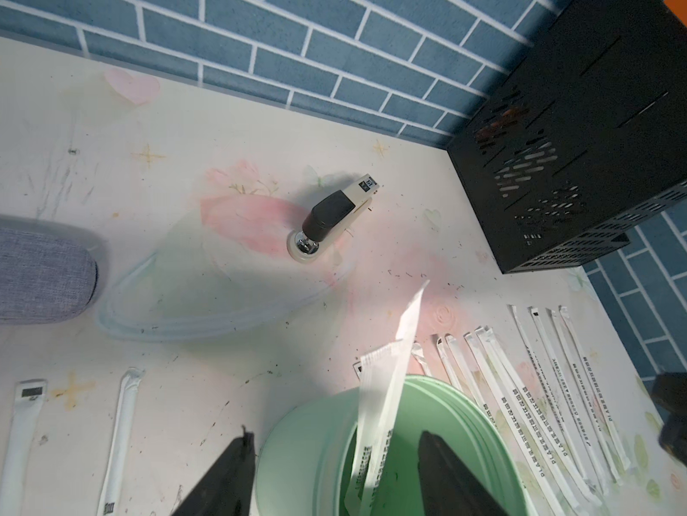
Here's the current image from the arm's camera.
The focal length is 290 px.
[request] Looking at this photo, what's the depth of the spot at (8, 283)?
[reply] 18.1cm
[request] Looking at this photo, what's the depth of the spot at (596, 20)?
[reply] 37.8cm
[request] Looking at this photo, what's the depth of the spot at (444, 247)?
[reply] 44.7cm
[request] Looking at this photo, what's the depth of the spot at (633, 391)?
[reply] 51.2cm
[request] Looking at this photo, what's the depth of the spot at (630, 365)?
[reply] 54.4cm
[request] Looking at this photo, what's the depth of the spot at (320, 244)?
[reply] 33.7cm
